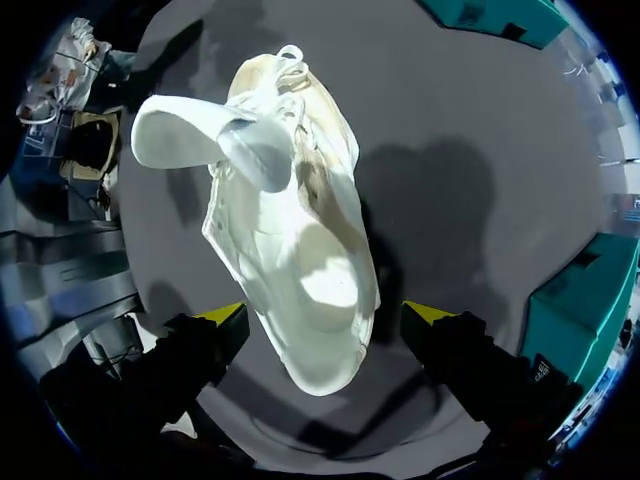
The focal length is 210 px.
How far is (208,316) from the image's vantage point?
80 millimetres

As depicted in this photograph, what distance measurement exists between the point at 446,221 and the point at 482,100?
166 mm

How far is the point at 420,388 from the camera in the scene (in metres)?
0.207

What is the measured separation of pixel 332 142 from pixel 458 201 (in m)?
0.144

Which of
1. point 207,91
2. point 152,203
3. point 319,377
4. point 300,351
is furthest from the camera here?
point 152,203

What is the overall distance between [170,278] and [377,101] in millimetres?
355

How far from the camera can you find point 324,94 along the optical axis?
0.149 m

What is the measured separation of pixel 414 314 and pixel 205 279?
245mm

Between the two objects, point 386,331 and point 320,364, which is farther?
point 386,331

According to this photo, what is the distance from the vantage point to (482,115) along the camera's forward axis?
0.550 feet

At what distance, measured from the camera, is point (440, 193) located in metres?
0.187

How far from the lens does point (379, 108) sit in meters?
0.188

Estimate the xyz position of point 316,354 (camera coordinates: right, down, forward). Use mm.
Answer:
(-3, 78, 118)

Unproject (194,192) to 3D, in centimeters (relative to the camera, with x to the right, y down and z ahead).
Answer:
(-16.0, -4.8, 22.9)

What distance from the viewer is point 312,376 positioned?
99 millimetres

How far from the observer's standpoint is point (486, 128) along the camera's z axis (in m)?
0.169

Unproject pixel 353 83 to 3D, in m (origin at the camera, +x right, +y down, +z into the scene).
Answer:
(0.034, -0.161, 0.189)

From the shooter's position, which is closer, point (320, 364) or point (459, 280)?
point (320, 364)

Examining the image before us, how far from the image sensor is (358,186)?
0.200 metres

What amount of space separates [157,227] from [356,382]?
35.2 centimetres

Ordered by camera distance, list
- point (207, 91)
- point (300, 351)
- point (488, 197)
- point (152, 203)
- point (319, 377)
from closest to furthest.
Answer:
point (319, 377) → point (300, 351) → point (488, 197) → point (207, 91) → point (152, 203)

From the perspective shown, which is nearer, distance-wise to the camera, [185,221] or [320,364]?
[320,364]

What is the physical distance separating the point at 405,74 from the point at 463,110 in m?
0.078
